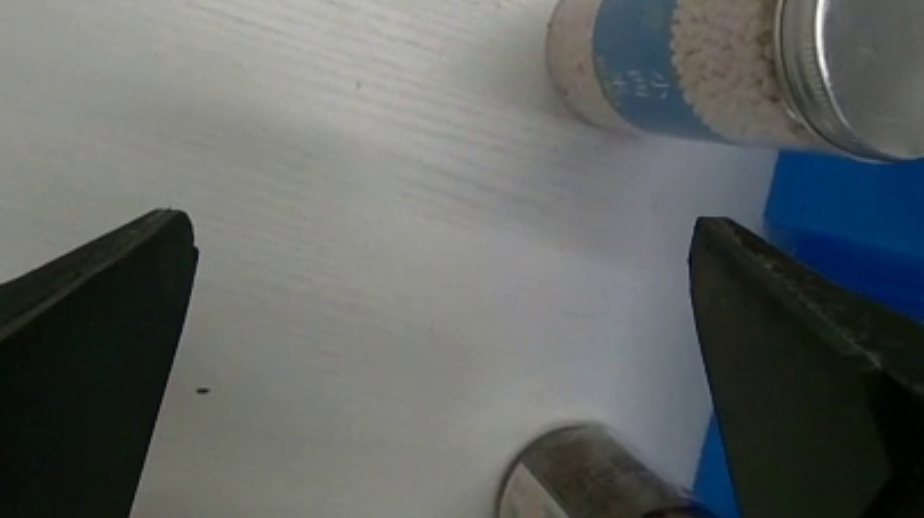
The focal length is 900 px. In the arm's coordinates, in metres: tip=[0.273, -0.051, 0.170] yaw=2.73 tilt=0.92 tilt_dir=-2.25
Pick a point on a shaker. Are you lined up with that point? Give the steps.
Shaker: pixel (760, 35)
Spot straight below the gripper: (300, 179)
Offset right in the picture ≈ 0.084 m
Offset up in the picture ≈ 0.039 m
Picture right, in the arm's axes = (cos(yaw), sin(yaw)) = (cos(2.73), sin(2.73)) = (-0.916, 0.400)
Picture up, in the arm's axes = (-sin(yaw), cos(yaw)) = (-0.400, -0.916)
Move = offset right × picture right + offset up × picture up = 0.084 × (-0.916, 0.400) + 0.039 × (-0.400, -0.916) = (-0.093, -0.002) m
Goal = tip + move = (0.273, -0.051) + (-0.093, -0.002) = (0.180, -0.053) m
Distance to move = √((-0.093)² + (-0.002)²) = 0.093 m
Lined up (within 0.02 m)? 0.093 ≥ 0.02, so no
